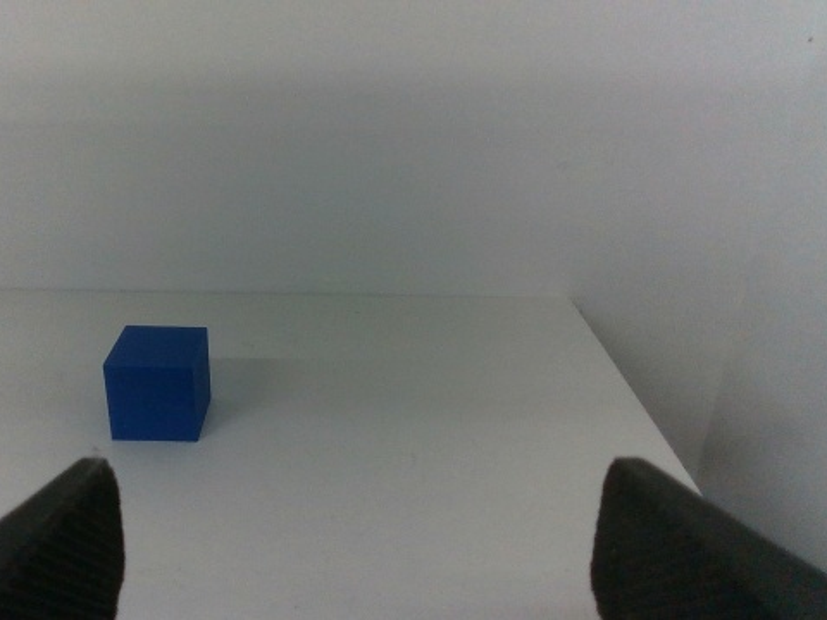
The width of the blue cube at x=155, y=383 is 0.061 meters.
